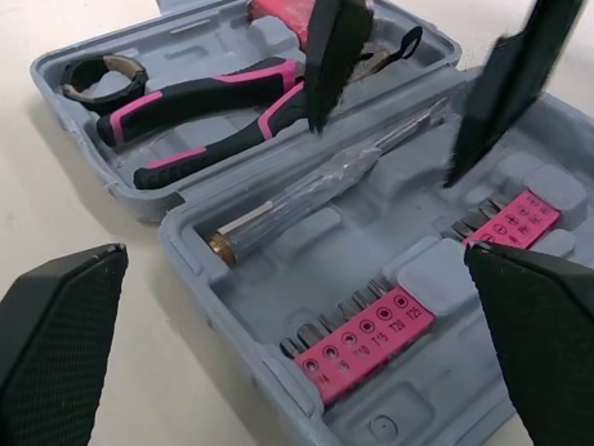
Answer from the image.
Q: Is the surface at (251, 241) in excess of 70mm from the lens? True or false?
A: True.
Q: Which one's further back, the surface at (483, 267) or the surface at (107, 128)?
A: The surface at (107, 128).
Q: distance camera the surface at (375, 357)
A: Roughly 153mm.
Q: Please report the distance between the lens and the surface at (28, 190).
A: Roughly 203mm.
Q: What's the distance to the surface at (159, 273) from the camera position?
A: Roughly 181mm.
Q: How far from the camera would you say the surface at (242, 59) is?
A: Roughly 262mm.
